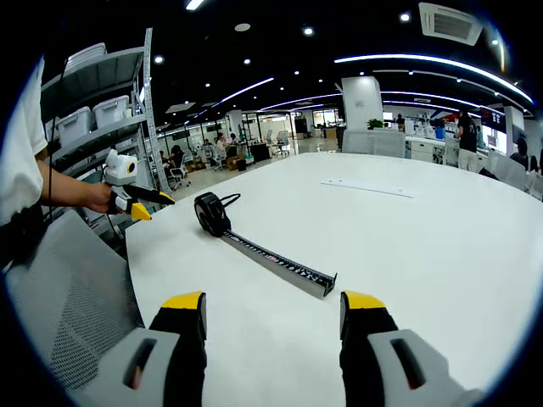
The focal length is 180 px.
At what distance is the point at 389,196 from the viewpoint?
0.399 metres

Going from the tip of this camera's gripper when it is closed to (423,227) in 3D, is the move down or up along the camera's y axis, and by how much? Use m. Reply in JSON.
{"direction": "up", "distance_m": 0.028}

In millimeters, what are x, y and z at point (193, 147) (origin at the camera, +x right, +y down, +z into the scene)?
(-2676, -2045, 5253)

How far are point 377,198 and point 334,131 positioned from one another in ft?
17.851

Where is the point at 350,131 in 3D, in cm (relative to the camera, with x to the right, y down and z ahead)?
(51.1, -52.2, 104.4)

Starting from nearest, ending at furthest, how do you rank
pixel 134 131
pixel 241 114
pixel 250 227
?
pixel 250 227 → pixel 134 131 → pixel 241 114

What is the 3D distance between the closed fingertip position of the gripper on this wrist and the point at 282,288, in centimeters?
9.8

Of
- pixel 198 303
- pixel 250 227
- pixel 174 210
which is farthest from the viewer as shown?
pixel 174 210

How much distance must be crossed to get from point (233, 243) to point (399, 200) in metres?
0.398

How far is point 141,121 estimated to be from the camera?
0.776 metres

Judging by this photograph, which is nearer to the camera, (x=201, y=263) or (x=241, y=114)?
(x=201, y=263)

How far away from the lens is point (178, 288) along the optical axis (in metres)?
0.229

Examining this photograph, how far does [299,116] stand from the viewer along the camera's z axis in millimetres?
5192

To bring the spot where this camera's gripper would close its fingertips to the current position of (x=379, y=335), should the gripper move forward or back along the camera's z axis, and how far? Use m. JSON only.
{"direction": "back", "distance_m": 0.051}

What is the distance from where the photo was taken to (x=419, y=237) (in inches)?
9.34

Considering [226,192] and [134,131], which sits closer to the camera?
[226,192]

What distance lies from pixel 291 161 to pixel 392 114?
645.9 cm

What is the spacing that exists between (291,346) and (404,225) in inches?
11.41

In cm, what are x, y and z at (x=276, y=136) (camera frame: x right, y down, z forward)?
(5.9, -224.8, 521.9)

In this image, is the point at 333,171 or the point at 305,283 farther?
the point at 333,171

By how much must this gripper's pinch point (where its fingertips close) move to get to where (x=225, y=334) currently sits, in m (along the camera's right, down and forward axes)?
(-0.058, 0.077, 0.034)

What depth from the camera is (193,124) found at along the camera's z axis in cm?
505.0

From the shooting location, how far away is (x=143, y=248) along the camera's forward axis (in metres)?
0.353

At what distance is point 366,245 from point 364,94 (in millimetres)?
5518

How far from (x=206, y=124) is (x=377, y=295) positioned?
6278 millimetres

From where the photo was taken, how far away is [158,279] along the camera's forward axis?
9.82 inches

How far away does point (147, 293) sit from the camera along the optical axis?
0.711 ft
